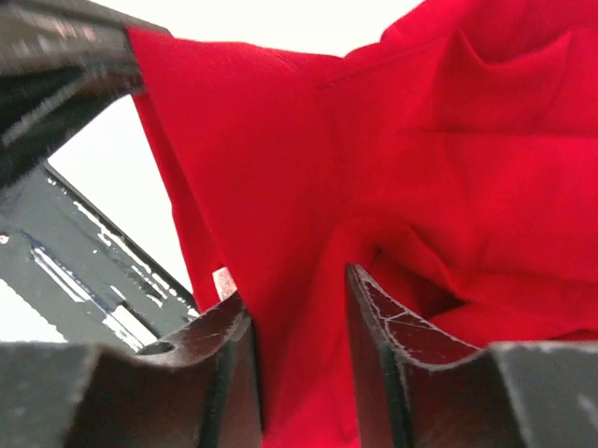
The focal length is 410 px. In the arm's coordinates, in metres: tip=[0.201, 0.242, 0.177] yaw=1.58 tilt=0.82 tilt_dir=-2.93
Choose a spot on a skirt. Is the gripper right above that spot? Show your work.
Skirt: at (479, 168)
Going straight down, the gripper lands at: (345, 237)
Offset right in the image ≈ 0.077 m
Offset up in the image ≈ 0.041 m
Image right, in the arm's axes = (cos(yaw), sin(yaw)) = (cos(1.58), sin(1.58)) = (-0.009, 1.000)
Image up, in the arm's axes = (-sin(yaw), cos(yaw)) = (-1.000, -0.009)
Move = offset right × image right + offset up × image up = 0.077 × (-0.009, 1.000) + 0.041 × (-1.000, -0.009) = (-0.042, 0.077) m
Goal = tip + move = (0.201, 0.242) + (-0.042, 0.077) = (0.159, 0.319) m
Length of the move = √((-0.042)² + 0.077²) = 0.088 m
Lined up (within 0.02 m)? 0.088 ≥ 0.02, so no
